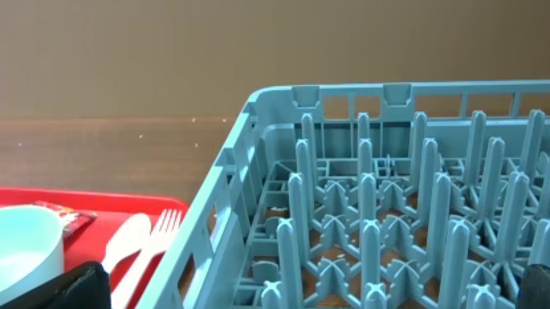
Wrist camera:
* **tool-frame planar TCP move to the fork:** 148 mm left, 180 mm down.
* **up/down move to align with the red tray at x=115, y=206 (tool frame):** 184 mm down.
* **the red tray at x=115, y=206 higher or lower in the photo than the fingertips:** Higher.
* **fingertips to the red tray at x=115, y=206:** 399 mm.
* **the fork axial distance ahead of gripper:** 173 mm.
